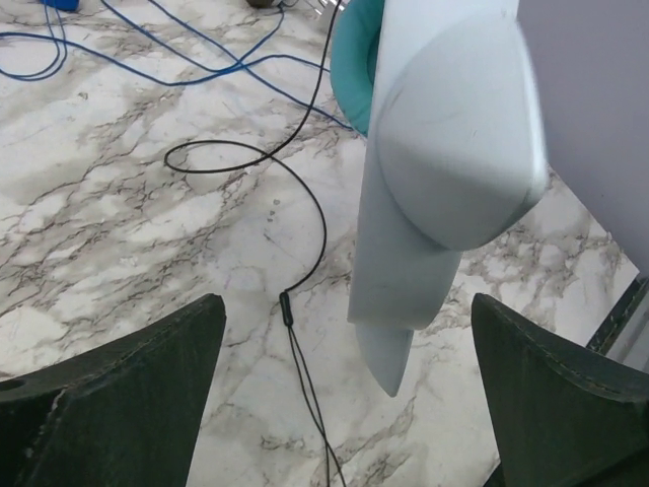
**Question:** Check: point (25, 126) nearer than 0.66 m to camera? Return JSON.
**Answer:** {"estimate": true}

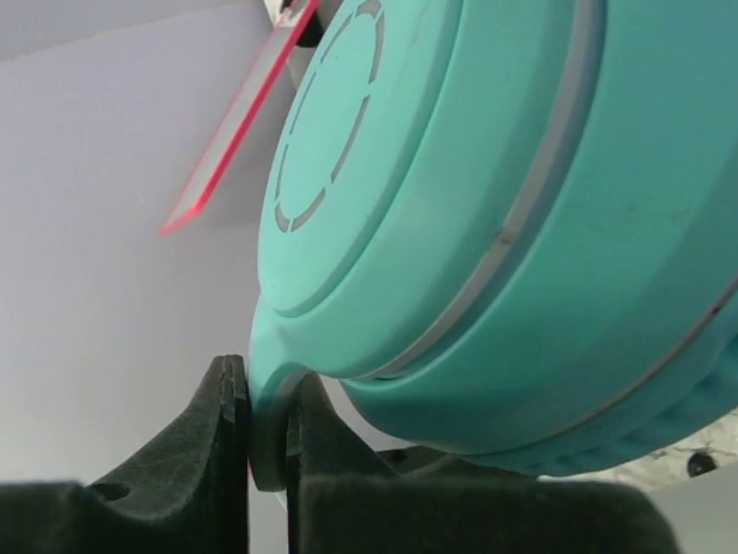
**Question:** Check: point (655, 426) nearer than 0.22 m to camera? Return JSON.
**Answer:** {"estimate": true}

